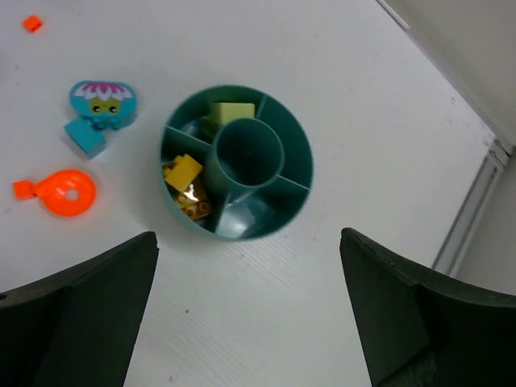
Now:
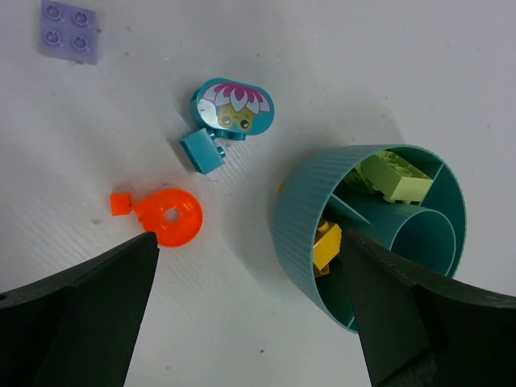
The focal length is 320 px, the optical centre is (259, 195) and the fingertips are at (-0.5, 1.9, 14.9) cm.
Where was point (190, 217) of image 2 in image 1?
[85, 190]
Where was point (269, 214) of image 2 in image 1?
[158, 179]
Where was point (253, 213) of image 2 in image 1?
[147, 186]
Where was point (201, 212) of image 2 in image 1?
[94, 185]
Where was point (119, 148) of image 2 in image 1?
[20, 149]
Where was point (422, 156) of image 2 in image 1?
[245, 92]
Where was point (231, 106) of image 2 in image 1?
[99, 98]
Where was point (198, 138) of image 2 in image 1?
[77, 125]
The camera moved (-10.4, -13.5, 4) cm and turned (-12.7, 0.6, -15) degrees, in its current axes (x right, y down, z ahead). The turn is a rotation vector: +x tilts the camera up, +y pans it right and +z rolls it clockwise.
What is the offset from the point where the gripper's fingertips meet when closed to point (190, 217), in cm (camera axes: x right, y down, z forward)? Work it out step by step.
In image 1: (85, 190)
Lens distortion: small
With the camera's turn undone = (85, 190) rotated by (12.7, -0.6, 15) degrees = (90, 70)
Shift in y = 70 - 217 = -147 px
Pixels from centre = 70 - 195 = -125 px
Depth = (focal length * move down - pixels from centre * move ahead) / shift = (320 * (-13.5) - (-125) * 4) / (-147) = (-4320 - (-500)) / (-147) = -3820 / (-147) = 26.0 cm
Right of the camera = (x - centre x) * depth / focal length = (190 - 259) * 26.0 / 320 = -5.6 cm
Down from the camera = (y - centre y) * depth / focal length = (217 - 195) * 26.0 / 320 = 1.8 cm
From the fingertips = (right, down, depth) - fingertips = (-5.6, 1.8, 26.0) - (-0.5, 1.9, 14.9) = (-5.1, -0.1, 11.1) cm
Between the fingers? no
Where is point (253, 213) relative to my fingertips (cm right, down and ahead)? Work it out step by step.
In image 1: (147, 186)
Lens distortion: small
With the camera's turn undone = (147, 186) rotated by (12.7, -0.6, 15) degrees = (154, 83)
Shift in y = 83 - 213 = -130 px
Pixels from centre = 83 - 195 = -112 px
Depth = (focal length * move down - pixels from centre * move ahead) / shift = (320 * (-13.5) - (-112) * 4) / (-130) = (-4320 - (-448)) / (-130) = -3872 / (-130) = 29.8 cm
Right of the camera = (x - centre x) * depth / focal length = (253 - 259) * 29.8 / 320 = -0.6 cm
Down from the camera = (y - centre y) * depth / focal length = (213 - 195) * 29.8 / 320 = 1.7 cm
From the fingertips = (right, down, depth) - fingertips = (-0.6, 1.7, 29.8) - (-0.5, 1.9, 14.9) = (-0.1, -0.2, 14.9) cm
Between the fingers? no
